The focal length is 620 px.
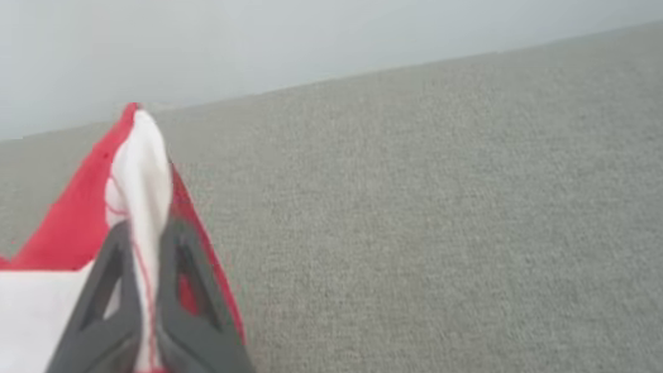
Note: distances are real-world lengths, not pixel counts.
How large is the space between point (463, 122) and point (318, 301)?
0.476 ft

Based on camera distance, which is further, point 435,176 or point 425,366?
point 435,176

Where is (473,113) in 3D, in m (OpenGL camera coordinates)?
(0.073, 0.038, -0.357)

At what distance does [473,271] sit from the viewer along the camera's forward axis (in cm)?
25.4

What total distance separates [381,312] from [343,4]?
1.244ft

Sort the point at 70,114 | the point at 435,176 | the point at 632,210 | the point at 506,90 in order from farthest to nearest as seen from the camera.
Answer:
the point at 70,114
the point at 506,90
the point at 435,176
the point at 632,210

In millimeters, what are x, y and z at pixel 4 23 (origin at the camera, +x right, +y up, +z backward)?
(-312, 162, -555)

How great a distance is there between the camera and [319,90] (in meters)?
0.430

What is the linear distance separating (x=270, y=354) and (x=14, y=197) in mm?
221

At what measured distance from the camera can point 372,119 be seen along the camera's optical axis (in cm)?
36.9

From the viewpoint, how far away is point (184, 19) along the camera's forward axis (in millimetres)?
562

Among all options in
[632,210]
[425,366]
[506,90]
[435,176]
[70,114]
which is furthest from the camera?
[70,114]

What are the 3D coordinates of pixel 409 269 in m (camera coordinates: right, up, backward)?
(0.030, -0.033, -0.259)

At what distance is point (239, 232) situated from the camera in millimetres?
292

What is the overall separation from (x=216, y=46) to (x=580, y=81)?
32.0cm

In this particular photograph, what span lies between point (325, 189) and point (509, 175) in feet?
0.264

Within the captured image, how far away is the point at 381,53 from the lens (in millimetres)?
585

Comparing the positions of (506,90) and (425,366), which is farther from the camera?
(506,90)

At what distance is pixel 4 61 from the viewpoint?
22.66 inches

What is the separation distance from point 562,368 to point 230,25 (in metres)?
0.437

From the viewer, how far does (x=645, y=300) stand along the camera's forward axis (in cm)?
23.6

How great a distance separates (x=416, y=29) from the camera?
1.885 feet
